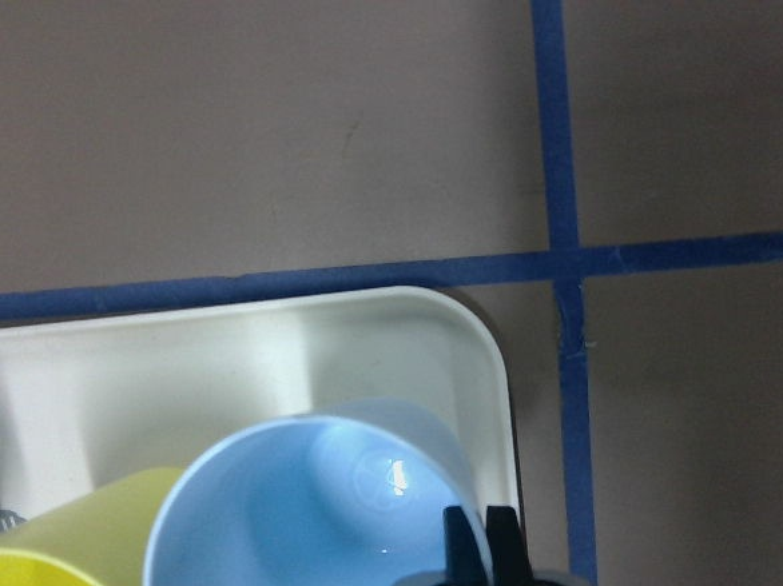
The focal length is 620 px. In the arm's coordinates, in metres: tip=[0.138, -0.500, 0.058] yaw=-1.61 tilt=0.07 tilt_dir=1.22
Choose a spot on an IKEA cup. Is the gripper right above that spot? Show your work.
IKEA cup: pixel (313, 507)
Where the gripper would land: (479, 469)
Offset right in the image ≈ -0.057 m
Offset up in the image ≈ -0.009 m
Image right, in the arm's axes = (cos(yaw), sin(yaw)) = (cos(-1.61), sin(-1.61)) = (-0.039, -0.999)
Image up, in the arm's axes = (-sin(yaw), cos(yaw)) = (0.999, -0.039)
Move = offset right × image right + offset up × image up = -0.057 × (-0.039, -0.999) + (-0.009) × (0.999, -0.039) = (-0.007, 0.057) m
New position = tip + move = (0.138, -0.500) + (-0.007, 0.057) = (0.131, -0.443) m
Length of the move = √((-0.007)² + 0.057²) = 0.057 m
Lined up (within 0.02 m)? 0.057 ≥ 0.02, so no
